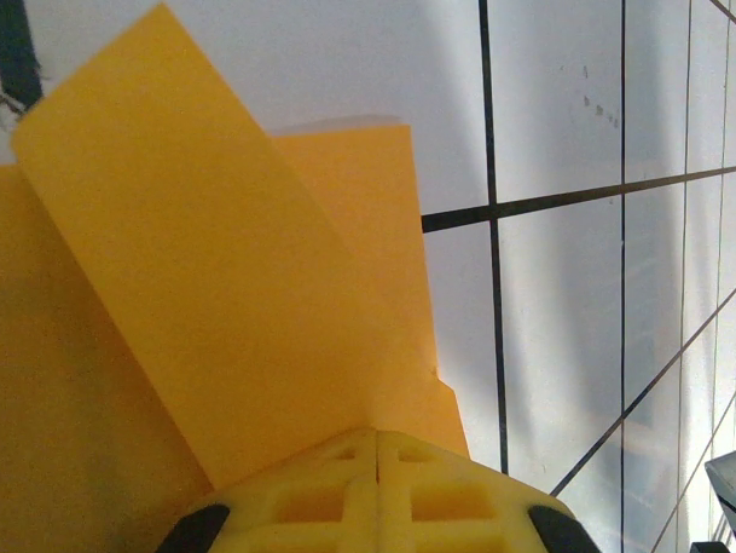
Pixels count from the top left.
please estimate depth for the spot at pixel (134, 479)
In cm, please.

6.6 centimetres.

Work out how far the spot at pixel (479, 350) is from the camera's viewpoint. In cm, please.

12.6 centimetres.

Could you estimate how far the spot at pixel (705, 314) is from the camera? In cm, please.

31.8 centimetres.

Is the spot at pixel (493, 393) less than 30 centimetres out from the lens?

Yes.

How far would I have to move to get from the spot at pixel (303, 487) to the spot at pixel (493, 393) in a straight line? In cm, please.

7.6 centimetres.

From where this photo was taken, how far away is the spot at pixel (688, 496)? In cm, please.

31.7 centimetres.

